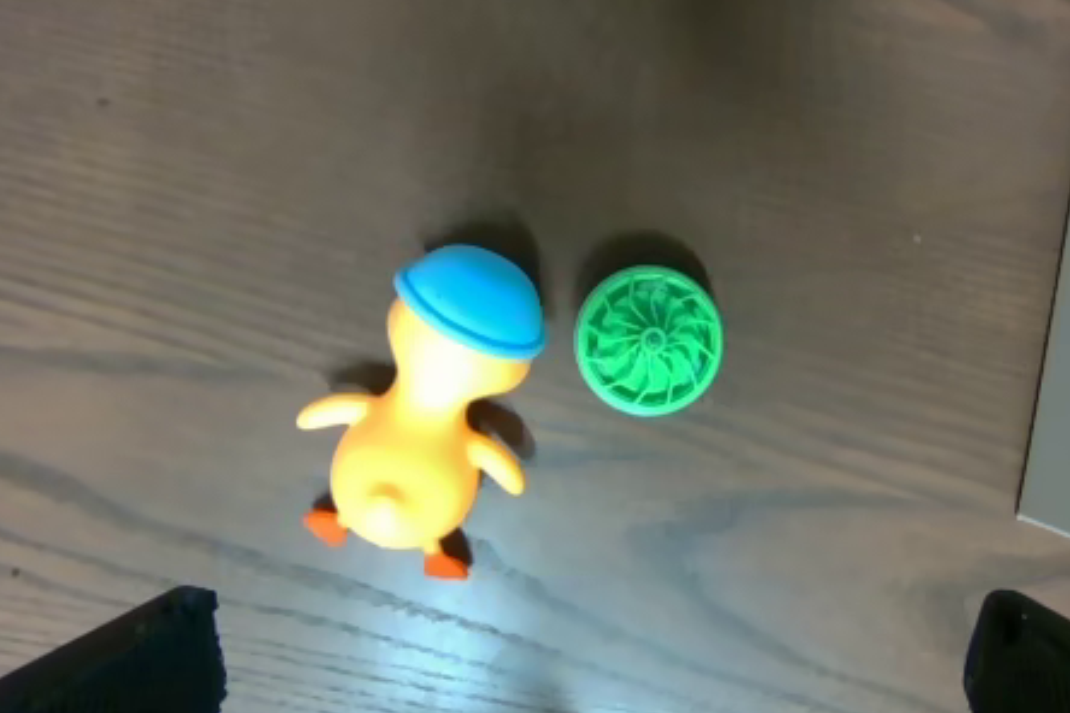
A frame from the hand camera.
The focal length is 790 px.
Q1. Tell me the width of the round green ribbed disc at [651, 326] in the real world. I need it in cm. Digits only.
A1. 5.0

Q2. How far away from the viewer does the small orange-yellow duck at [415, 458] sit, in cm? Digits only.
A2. 25.3

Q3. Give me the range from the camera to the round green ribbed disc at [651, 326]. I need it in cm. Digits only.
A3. 26.8

